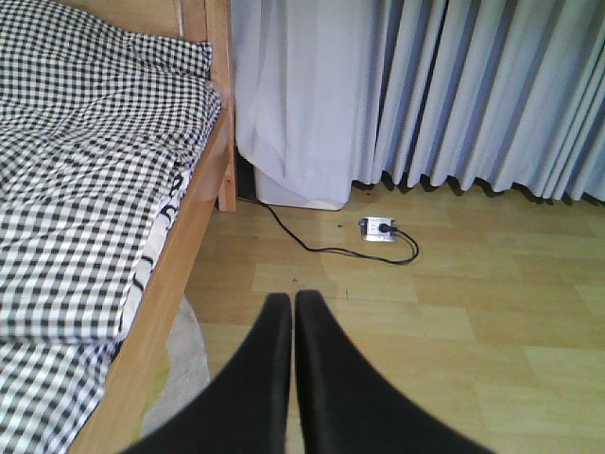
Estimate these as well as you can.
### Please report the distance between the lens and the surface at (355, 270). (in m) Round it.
Roughly 1.49m from the viewpoint.

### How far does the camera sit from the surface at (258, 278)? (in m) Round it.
1.44m.

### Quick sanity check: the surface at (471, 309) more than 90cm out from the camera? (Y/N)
Y.

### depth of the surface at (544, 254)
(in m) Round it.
It's roughly 1.60m from the lens.

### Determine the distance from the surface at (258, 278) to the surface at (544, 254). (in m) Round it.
Straight line: 0.97m.

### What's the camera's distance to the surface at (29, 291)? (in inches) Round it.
Roughly 24in.

